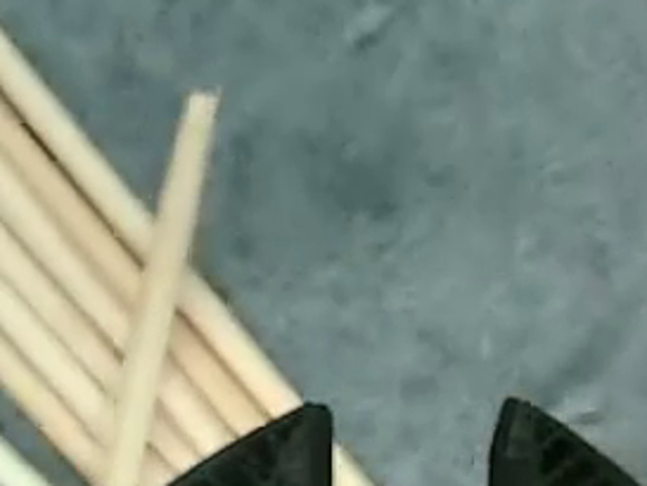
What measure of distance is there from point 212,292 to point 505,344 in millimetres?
46

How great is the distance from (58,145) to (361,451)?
0.067 m

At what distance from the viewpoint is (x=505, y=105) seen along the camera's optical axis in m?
0.159

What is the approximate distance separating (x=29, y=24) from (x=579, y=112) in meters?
0.087

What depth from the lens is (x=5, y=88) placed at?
171 millimetres

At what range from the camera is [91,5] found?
17.0cm

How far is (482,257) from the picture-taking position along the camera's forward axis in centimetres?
16.1

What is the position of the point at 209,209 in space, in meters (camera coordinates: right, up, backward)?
(-0.018, 0.005, -0.169)

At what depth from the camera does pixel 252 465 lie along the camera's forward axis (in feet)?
0.387

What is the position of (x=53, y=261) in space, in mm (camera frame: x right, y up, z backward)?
(-42, -3, -171)

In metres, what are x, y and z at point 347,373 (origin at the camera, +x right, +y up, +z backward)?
(0.004, -0.020, -0.167)

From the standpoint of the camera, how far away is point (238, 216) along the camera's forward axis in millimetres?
168

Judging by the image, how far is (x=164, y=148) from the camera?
17.0cm

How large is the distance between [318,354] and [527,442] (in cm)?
5.1

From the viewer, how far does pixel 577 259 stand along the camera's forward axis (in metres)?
0.158

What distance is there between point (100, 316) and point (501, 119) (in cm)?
6.9

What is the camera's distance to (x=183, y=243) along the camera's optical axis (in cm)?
16.8

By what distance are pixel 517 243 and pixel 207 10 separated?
6.0 centimetres
